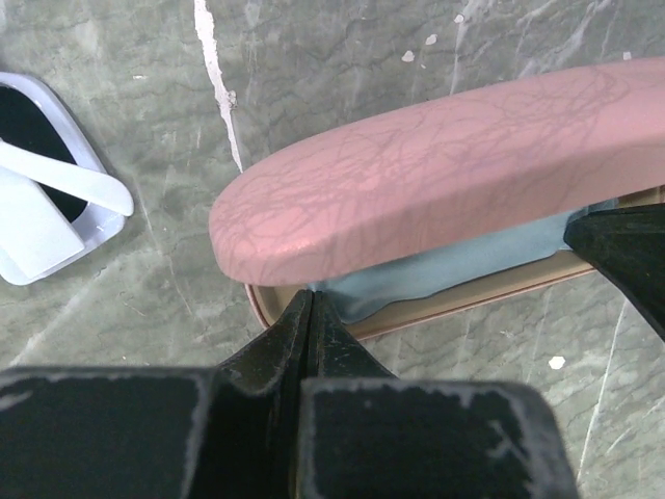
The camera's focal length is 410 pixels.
Input: The spot at (626,428) is less than 13 cm from camera, true?
Output: No.
Input: How do the spot at (283,222) and the spot at (630,256) compare, which is closer to the camera?
Output: The spot at (283,222).
Input: More than 34 cm between the camera and the spot at (55,287)?
Output: No.
Input: Depth-wise, which is further back, the spot at (443,89) or the spot at (636,415)?
Output: The spot at (636,415).
Input: Report the depth value at the spot at (222,99). Report lengths in cm.
Output: About 14.1 cm.
Input: Q: distance between the spot at (626,428) and the spot at (283,222), in cm?
Output: About 20.6 cm.
